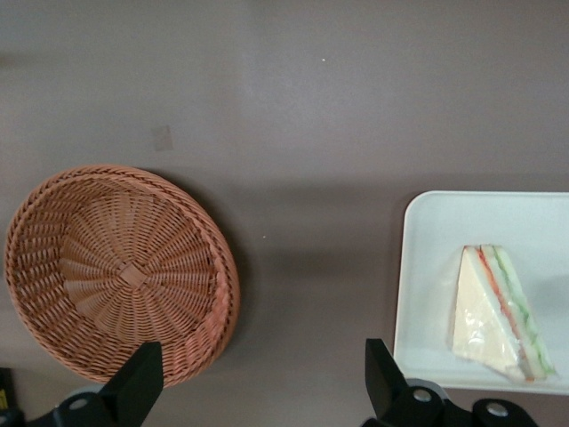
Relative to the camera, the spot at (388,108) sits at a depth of 0.399 m.
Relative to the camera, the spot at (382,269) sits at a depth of 0.443 m.
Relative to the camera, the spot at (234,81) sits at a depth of 0.407 m.
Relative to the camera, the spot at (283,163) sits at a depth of 0.424 m.
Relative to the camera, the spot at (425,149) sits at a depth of 0.406 m.
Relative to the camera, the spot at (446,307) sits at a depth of 0.445 m.
